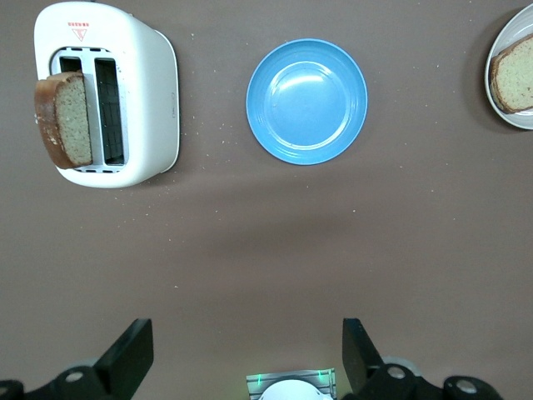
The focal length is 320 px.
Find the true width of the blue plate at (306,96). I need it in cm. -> Approximately 19.7 cm
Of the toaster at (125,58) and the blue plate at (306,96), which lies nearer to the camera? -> The toaster
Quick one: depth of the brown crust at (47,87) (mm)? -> Approximately 334 mm
